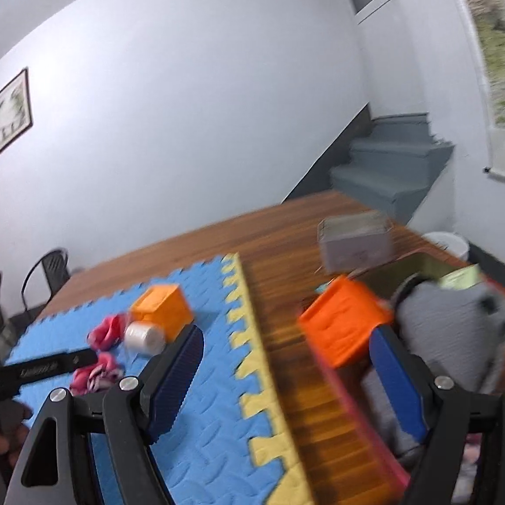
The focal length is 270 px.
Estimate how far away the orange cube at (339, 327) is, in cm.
21.0
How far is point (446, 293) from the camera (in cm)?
15.4
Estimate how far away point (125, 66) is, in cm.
136.9
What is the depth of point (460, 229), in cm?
130.6
